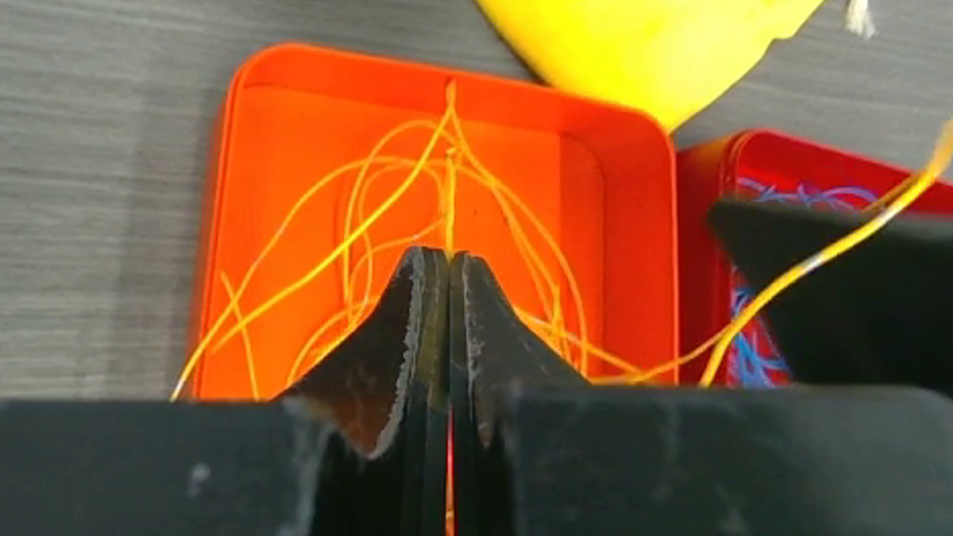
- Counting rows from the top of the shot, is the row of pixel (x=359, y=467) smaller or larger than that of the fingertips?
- larger
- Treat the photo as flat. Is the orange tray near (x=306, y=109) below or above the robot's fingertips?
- above
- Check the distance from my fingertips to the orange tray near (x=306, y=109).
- 199 mm
